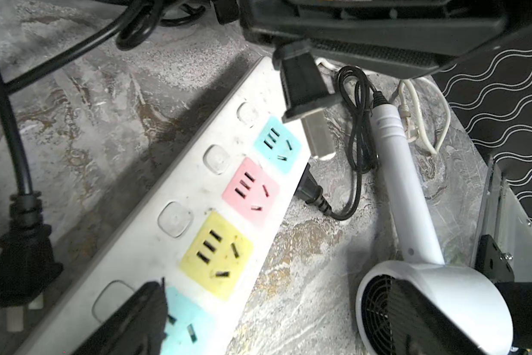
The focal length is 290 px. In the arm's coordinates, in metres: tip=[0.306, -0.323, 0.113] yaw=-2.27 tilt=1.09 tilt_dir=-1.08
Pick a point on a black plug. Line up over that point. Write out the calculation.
Black plug: at (26, 271)
Going straight down, the gripper lands at: (198, 300)
Error right in the picture ≈ -0.073 m
Error up in the picture ≈ 0.009 m
Picture right, in the arm's axes = (cos(yaw), sin(yaw)) = (cos(-2.27), sin(-2.27)) = (-0.644, -0.765)
Picture up, in the arm's axes = (-sin(yaw), cos(yaw)) = (0.765, -0.644)
Move = error right * picture right + error up * picture up = -0.073 * (-0.644, -0.765) + 0.009 * (0.765, -0.644) = (0.054, 0.050) m
Goal = tip + move = (0.306, -0.323) + (0.054, 0.050) = (0.360, -0.273) m
Distance to move = sqrt(0.054^2 + 0.050^2) = 0.074 m
Lined up to begin with (within 0.02 m)? 0.074 >= 0.02, so no
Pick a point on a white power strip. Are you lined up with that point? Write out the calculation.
White power strip: at (195, 237)
Going straight down, the gripper lands at: (198, 300)
Error right in the picture ≈ -0.006 m
Error up in the picture ≈ 0.028 m
Picture right, in the arm's axes = (cos(yaw), sin(yaw)) = (cos(-2.27), sin(-2.27)) = (-0.644, -0.765)
Picture up, in the arm's axes = (-sin(yaw), cos(yaw)) = (0.765, -0.644)
Move = error right * picture right + error up * picture up = -0.006 * (-0.644, -0.765) + 0.028 * (0.765, -0.644) = (0.025, -0.013) m
Goal = tip + move = (0.306, -0.323) + (0.025, -0.013) = (0.331, -0.336) m
Distance to move = sqrt(0.025^2 + (-0.013)^2) = 0.028 m
Lined up (within 0.02 m)? 0.028 >= 0.02, so no
